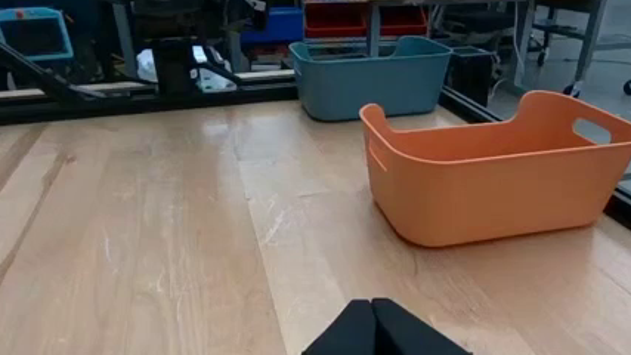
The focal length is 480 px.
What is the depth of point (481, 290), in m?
0.328
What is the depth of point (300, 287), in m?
0.333
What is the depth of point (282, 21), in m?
3.787
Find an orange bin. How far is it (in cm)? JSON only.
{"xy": [483, 181], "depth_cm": 32.9}
